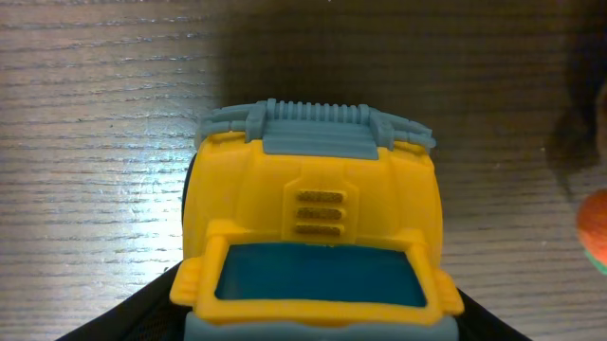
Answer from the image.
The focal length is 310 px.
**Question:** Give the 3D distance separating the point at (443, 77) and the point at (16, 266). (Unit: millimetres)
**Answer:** That's roughly 160mm.

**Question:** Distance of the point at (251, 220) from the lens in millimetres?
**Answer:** Close to 65mm.

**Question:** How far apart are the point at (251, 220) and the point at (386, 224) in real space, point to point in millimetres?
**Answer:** About 28mm apart.

